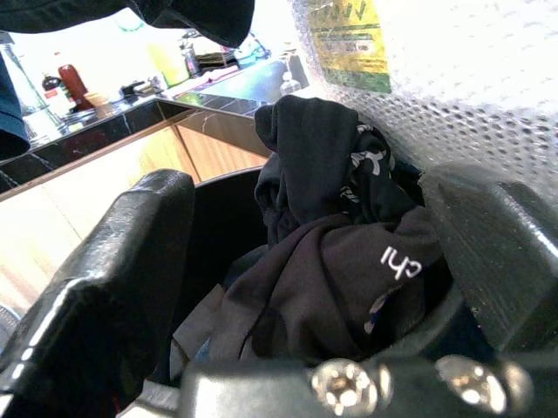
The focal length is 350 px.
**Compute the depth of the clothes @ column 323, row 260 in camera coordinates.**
Roughly 17.3 centimetres from the viewpoint.

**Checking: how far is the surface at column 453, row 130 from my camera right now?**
It's 23.3 centimetres away.

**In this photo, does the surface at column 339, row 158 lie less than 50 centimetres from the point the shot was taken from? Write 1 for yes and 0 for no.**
1

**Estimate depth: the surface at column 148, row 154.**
About 127.6 centimetres.

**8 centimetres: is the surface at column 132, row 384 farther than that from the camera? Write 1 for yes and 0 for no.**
0

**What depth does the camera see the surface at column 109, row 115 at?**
It's about 118.4 centimetres away.

